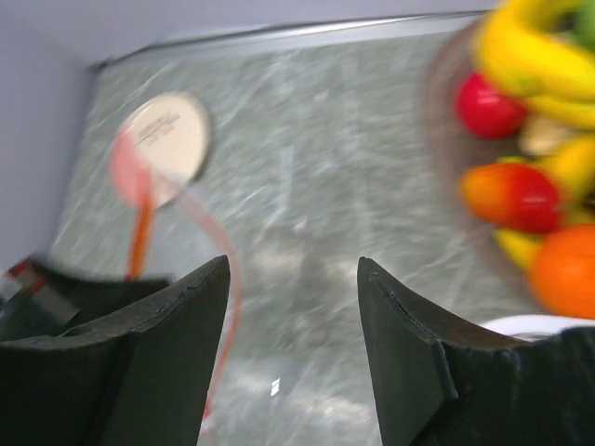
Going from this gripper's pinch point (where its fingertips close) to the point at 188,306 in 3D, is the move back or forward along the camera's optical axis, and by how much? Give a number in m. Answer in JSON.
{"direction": "back", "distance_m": 0.049}

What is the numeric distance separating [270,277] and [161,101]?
388mm

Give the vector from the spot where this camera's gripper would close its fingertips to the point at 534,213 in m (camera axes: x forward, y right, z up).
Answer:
(0.124, 0.179, 0.024)

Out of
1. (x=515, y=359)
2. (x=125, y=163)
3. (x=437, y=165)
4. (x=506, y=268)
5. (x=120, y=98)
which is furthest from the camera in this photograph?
(x=120, y=98)

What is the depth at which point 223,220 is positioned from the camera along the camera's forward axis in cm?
55.7

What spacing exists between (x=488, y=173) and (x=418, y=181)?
0.482 feet

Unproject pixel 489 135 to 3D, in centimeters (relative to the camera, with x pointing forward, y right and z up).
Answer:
(38.6, 19.7, 9.1)

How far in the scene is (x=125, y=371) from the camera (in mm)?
67

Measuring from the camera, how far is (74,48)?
0.728m

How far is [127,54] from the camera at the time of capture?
737 mm

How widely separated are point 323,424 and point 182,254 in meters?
0.317

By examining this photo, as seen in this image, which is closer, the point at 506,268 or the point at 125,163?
the point at 506,268

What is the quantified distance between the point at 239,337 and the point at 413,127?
0.369 metres

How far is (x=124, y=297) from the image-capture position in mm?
302

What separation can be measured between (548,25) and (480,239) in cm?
21.9

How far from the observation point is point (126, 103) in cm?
70.0

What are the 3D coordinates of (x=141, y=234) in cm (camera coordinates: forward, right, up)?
(60.8, -27.2, -2.3)

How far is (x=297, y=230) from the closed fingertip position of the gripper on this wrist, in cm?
35.9

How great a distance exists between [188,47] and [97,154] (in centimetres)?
26.9

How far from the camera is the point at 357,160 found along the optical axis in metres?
0.498

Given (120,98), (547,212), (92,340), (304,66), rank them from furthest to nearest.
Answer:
(120,98), (304,66), (547,212), (92,340)

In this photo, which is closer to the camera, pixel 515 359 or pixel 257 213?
pixel 515 359

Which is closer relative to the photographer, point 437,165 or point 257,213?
point 437,165

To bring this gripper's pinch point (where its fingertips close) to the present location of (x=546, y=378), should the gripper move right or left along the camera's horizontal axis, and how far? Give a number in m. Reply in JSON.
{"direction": "right", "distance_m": 0.030}

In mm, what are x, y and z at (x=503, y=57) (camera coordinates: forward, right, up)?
(291, 160, 132)

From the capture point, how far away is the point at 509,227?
0.297 meters

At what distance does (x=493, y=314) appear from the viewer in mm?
399
